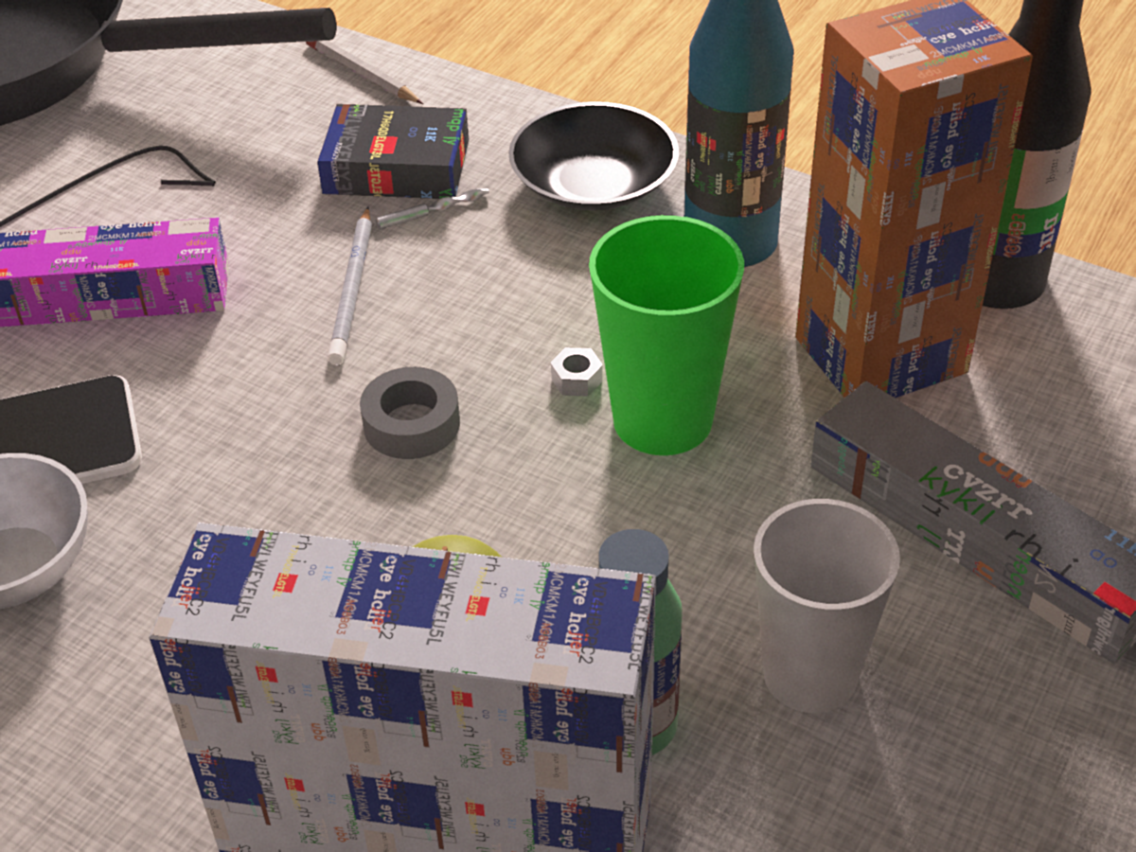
How far is the pen at (349, 290) from me, looking through this camera, in cm? Round it.
Answer: approximately 101 centimeters
From where this photo was taken, how far away is the nut at (576, 380), in cm? Round it.
Answer: approximately 95 centimeters
Does the box at (394, 151) fall at a range of less than 60 centimeters from the camera?
Answer: no
I want to know how far the surface at (12, 98) is from the camera. Measure in cm. Round it.
Answer: approximately 113 centimeters
Between the pen at (349, 290) and the nut at (576, 380), what's the distance, in cm? Round it.
Answer: approximately 16 centimeters
